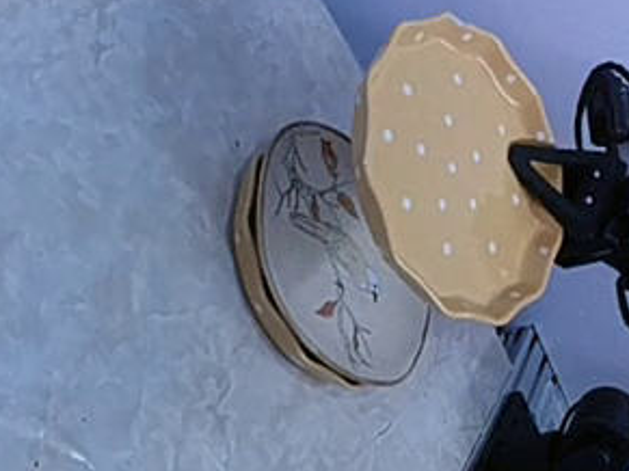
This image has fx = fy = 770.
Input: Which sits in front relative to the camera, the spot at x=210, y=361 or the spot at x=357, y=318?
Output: spot at x=210, y=361
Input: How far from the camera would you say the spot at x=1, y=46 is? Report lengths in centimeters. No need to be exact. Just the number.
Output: 41
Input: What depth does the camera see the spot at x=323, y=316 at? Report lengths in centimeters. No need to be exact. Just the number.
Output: 52
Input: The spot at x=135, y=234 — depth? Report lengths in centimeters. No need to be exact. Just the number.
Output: 45
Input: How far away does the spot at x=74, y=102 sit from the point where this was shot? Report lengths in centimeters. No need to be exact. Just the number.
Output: 44
